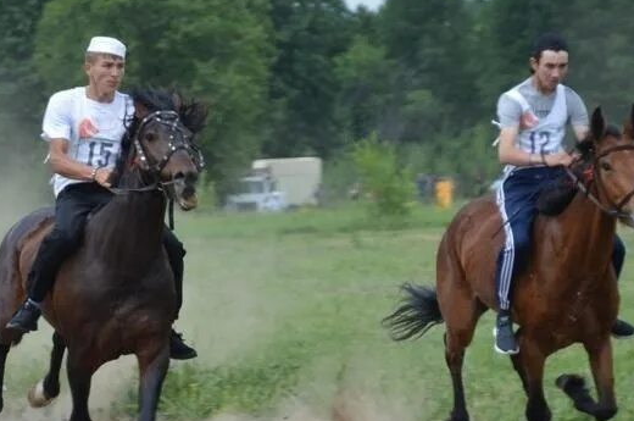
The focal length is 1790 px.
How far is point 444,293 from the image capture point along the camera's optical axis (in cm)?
1488

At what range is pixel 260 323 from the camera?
2535 centimetres

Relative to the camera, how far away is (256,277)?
1425 inches

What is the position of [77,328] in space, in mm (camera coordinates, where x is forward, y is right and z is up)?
(12411, -1667, -823)

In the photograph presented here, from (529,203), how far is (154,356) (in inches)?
124

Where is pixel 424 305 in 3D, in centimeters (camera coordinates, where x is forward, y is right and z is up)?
(1582, 95, -84)

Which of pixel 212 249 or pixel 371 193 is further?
pixel 371 193

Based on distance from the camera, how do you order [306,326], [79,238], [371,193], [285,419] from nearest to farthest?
[79,238] → [285,419] → [306,326] → [371,193]

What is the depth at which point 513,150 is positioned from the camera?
13.5 m

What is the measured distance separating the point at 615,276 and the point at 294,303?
16.6 meters

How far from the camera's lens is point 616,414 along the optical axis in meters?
14.1

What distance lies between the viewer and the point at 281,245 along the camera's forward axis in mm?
50514

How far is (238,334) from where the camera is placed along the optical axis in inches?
935

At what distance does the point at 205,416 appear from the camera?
57.5 feet

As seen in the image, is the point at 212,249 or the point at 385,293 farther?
the point at 212,249

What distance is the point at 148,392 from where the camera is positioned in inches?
480

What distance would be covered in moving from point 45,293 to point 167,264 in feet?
3.13

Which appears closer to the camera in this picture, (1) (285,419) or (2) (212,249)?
(1) (285,419)

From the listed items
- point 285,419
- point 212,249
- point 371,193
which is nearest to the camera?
point 285,419

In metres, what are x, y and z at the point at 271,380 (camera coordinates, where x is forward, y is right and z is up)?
(18.78, -0.48, -1.78)

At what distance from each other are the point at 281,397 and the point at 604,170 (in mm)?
5996

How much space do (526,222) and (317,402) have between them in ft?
13.9

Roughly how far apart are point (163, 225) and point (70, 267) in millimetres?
773
